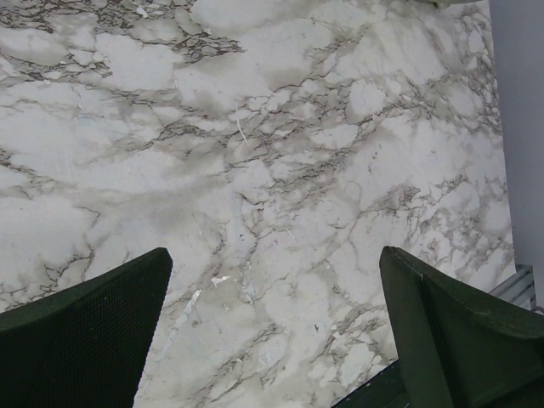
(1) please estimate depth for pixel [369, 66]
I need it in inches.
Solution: 17.6 inches
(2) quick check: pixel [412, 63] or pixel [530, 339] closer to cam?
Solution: pixel [530, 339]
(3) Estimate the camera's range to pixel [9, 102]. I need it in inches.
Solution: 9.5 inches
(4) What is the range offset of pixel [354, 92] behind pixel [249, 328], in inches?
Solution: 3.6 inches
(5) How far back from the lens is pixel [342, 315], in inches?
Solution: 16.1 inches
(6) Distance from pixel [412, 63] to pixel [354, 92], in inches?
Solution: 5.4 inches
